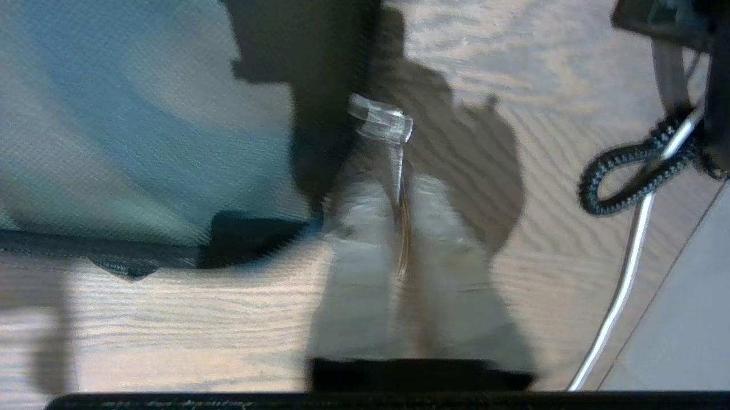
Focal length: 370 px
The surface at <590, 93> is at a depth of 304 mm.
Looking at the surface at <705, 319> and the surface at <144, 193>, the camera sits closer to the surface at <144, 193>.
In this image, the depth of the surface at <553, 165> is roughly 327 mm.
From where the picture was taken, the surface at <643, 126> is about 326 mm away.
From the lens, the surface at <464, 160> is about 307 mm away.
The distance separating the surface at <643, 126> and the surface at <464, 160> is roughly 172 mm.
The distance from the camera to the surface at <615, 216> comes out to 365 mm.
